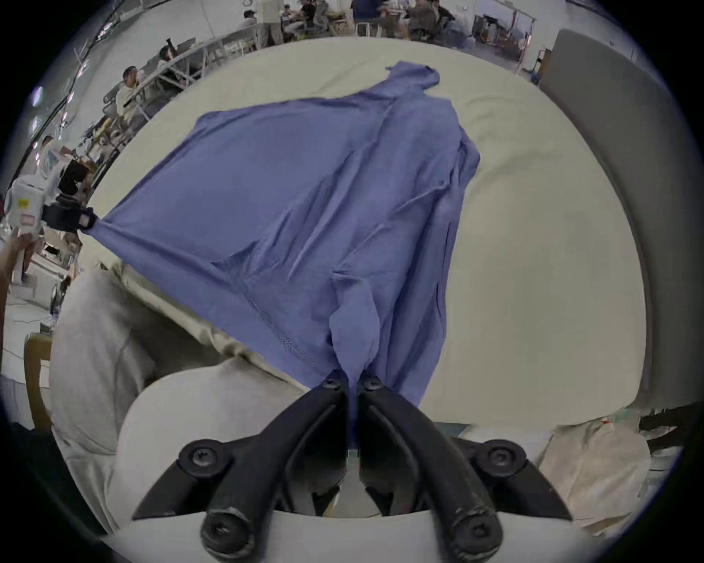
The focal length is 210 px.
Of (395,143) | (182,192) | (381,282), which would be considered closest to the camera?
(381,282)

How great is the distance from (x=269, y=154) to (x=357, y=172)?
131mm

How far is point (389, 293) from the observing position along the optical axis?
132mm

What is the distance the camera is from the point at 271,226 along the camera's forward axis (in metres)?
0.176

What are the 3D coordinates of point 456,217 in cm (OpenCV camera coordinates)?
(10.7, -6.6, 19.1)

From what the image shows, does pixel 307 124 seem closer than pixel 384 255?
No

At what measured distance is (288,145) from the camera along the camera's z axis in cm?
23.8

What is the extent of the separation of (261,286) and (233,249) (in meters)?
0.045

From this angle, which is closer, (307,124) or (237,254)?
(237,254)

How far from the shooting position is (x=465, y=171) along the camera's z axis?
0.208 meters

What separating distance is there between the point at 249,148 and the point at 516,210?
375mm

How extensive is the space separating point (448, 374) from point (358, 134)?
0.300m

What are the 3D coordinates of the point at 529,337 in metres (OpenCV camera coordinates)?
(0.190, 0.060, 0.165)

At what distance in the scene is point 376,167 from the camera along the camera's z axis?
0.601 feet

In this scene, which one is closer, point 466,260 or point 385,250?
point 385,250

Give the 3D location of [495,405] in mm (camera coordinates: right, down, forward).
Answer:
(150, 129, 158)

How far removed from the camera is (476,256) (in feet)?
0.614

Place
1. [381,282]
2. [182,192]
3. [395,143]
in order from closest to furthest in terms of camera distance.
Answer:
[381,282] < [395,143] < [182,192]

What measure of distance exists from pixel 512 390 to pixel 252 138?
48.2 centimetres

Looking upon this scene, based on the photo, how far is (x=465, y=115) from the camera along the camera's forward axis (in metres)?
0.256

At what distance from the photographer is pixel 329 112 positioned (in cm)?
26.1

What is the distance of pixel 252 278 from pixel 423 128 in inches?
8.87

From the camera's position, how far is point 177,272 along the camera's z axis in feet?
0.499
